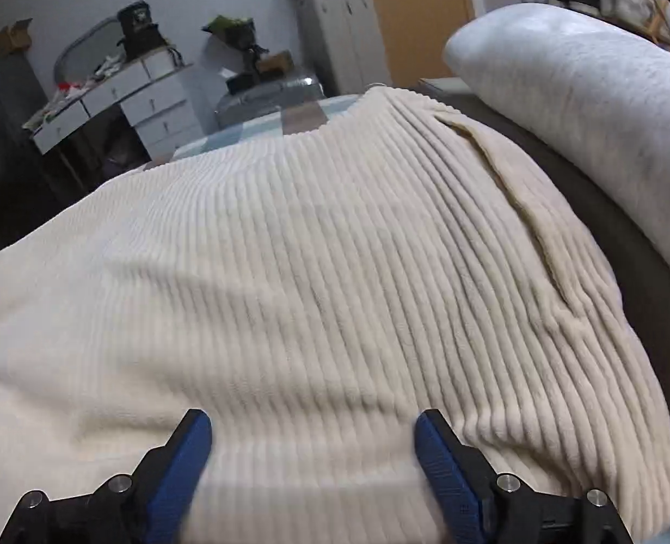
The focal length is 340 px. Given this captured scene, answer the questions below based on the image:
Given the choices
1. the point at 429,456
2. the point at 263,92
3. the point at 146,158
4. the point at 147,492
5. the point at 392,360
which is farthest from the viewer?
the point at 146,158

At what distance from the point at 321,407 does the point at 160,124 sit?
4.996 feet

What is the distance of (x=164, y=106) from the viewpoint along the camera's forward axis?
1.173 meters

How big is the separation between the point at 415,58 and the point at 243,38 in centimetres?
87.3

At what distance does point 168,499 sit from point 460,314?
0.350 feet

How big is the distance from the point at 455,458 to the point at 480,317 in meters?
0.050

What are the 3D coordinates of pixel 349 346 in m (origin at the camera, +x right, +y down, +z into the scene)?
(0.005, 0.025, 0.111)

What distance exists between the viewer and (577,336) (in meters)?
0.090

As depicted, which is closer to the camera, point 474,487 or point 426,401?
point 474,487

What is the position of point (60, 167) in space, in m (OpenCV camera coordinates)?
(-1.392, -0.612, 1.249)

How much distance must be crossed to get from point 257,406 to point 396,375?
0.159 feet

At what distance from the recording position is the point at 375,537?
0.068 metres

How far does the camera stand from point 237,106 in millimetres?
1089

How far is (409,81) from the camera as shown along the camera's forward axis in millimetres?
1589

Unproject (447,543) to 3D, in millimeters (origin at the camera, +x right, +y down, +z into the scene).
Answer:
(32, 70, 64)

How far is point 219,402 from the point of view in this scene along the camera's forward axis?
10.7cm

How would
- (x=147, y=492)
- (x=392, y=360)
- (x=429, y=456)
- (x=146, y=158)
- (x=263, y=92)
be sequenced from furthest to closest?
(x=146, y=158), (x=263, y=92), (x=392, y=360), (x=429, y=456), (x=147, y=492)

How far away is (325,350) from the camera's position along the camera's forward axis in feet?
0.362

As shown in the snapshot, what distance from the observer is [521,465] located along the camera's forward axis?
8.1 centimetres

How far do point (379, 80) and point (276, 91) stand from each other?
1.467ft

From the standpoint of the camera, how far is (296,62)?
57.79 inches

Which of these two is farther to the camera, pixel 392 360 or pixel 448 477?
pixel 392 360
